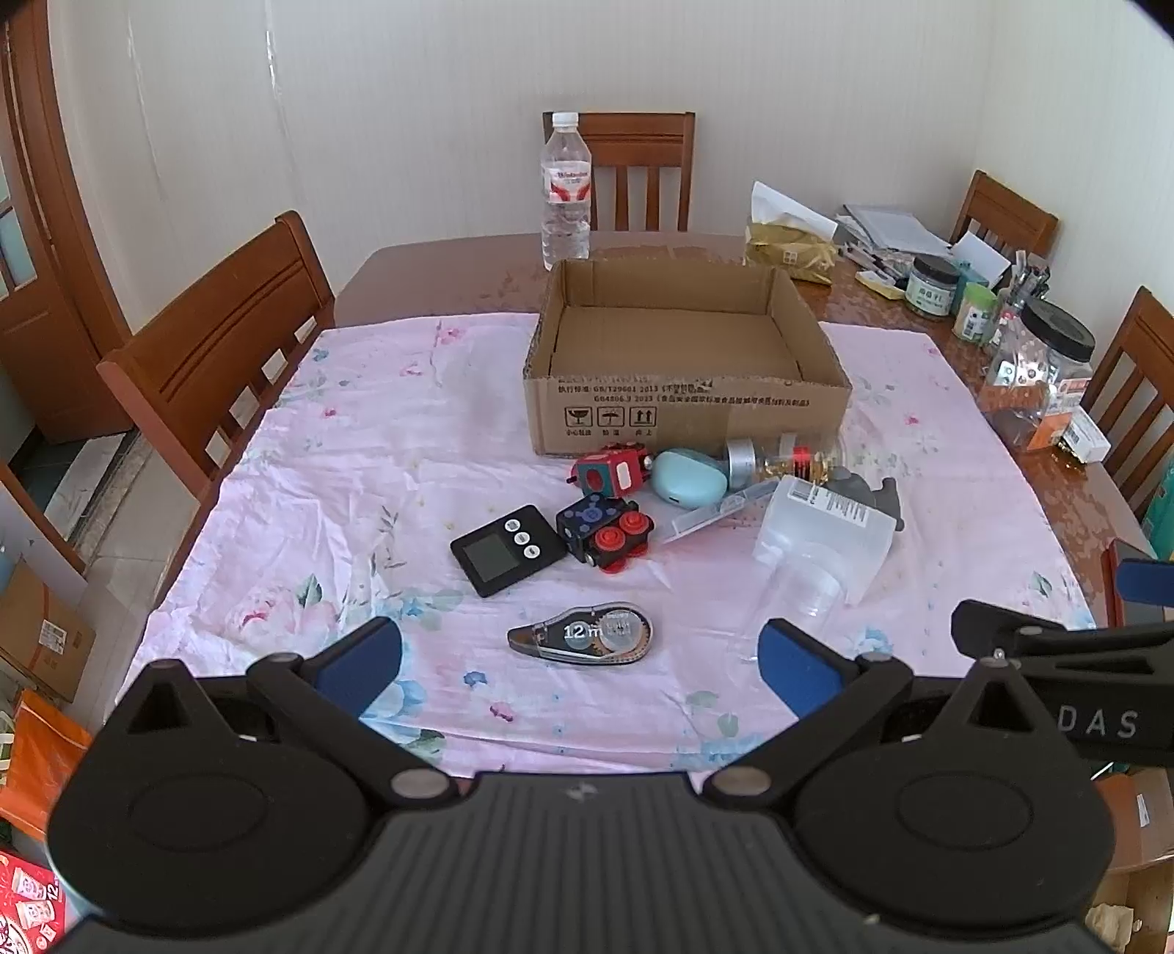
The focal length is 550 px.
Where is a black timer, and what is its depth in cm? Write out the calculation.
Position in the image: (519, 544)
Edges: (465, 571), (552, 528)
Span in the image = √((552 - 465)² + (571 - 528)²) = 97 px
Actual span ≈ 6.8 cm
Depth = focal length × actual span / span in the image = 550 × 6.8 / 97 = 38.6 cm
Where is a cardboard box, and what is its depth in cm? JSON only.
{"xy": [658, 352], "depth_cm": 52.5}
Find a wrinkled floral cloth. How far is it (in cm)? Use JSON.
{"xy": [393, 445], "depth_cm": 45.1}
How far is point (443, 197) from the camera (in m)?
1.331
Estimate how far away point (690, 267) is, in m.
0.556
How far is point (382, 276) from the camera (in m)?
0.727
